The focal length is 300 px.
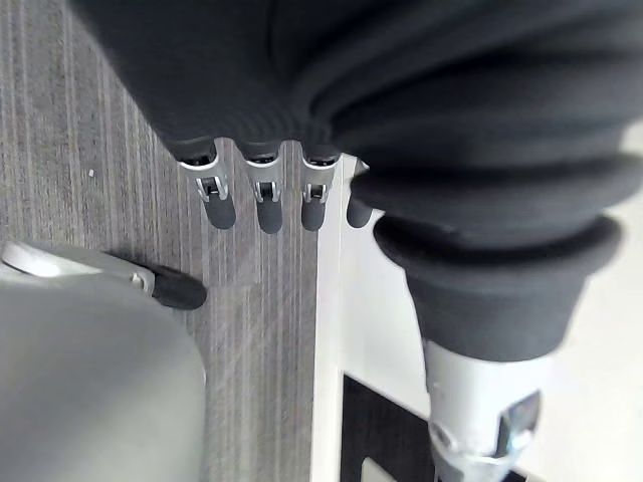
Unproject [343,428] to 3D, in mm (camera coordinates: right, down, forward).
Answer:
(33, 436, 735)

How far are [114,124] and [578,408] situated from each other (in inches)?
30.37

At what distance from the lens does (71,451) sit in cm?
12.1

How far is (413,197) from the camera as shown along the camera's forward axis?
0.052 metres

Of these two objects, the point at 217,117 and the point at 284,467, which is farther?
the point at 284,467

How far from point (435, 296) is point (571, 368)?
1.321 feet

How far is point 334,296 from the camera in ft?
2.607

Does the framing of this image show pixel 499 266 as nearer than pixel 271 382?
Yes

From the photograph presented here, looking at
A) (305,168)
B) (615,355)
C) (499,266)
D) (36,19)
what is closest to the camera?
(499,266)

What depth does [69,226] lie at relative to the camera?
1.618 ft

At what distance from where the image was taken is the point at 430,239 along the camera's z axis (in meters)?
0.059

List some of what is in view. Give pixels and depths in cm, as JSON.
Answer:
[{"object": "grey striped floor", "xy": [112, 141], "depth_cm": 51.1}]

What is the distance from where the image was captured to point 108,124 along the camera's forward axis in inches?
19.93

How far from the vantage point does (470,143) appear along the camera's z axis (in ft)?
0.140

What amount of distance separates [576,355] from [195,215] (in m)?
0.630

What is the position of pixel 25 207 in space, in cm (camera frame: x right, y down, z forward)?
(-46.5, -6.3, 46.0)

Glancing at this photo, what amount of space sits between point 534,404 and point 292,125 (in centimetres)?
8.4

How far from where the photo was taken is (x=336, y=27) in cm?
4.2
